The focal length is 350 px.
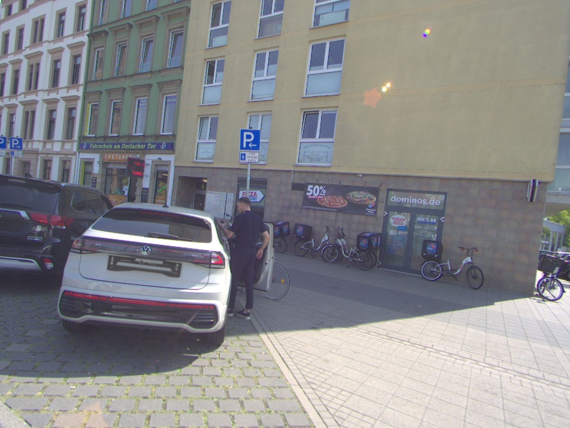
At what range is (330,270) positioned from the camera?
36.2ft

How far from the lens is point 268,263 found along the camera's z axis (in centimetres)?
557

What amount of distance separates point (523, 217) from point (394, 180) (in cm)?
393

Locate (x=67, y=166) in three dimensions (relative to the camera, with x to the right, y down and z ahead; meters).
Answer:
(-15.24, -3.20, 23.95)

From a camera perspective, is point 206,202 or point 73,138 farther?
point 73,138

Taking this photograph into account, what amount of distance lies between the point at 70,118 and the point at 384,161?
21.7m

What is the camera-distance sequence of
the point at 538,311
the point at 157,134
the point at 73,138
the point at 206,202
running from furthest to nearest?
the point at 73,138 → the point at 157,134 → the point at 206,202 → the point at 538,311

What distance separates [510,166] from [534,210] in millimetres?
1424

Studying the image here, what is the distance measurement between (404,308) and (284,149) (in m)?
9.03

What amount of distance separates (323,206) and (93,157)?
16139 mm

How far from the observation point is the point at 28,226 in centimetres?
475

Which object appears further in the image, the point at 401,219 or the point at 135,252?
the point at 401,219

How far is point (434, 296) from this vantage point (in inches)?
352

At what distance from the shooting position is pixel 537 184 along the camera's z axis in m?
10.2

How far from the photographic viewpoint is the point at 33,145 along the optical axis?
2536 centimetres

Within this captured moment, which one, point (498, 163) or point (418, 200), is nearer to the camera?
point (498, 163)

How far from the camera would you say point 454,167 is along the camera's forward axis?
11741 millimetres

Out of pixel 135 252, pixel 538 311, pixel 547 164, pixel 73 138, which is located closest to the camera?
pixel 135 252

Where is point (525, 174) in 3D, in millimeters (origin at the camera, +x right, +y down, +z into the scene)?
(7102, -1126, 10816)

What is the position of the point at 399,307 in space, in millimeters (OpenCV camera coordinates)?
(2383, 1871, 7411)

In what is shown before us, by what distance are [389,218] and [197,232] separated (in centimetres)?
1027

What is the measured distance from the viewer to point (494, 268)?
11114 millimetres

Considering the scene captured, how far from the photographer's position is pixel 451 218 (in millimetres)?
11774
